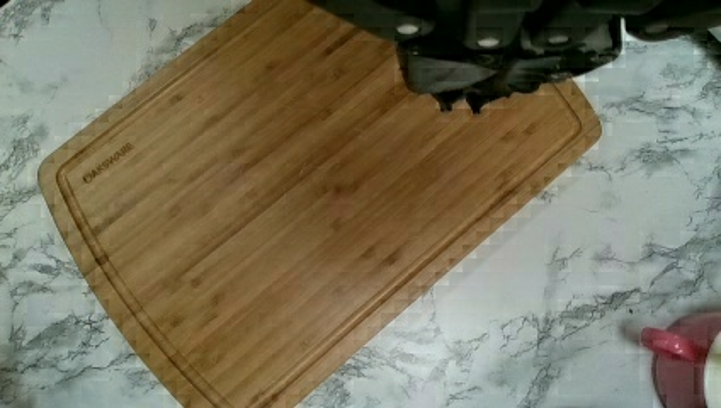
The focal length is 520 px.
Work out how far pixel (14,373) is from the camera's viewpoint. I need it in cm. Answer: 42.2cm
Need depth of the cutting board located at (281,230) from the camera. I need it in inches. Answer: 16.9in
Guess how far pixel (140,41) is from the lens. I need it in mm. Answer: 484mm
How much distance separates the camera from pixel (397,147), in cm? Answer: 44.1cm
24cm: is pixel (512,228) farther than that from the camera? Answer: yep
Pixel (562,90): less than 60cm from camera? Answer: yep
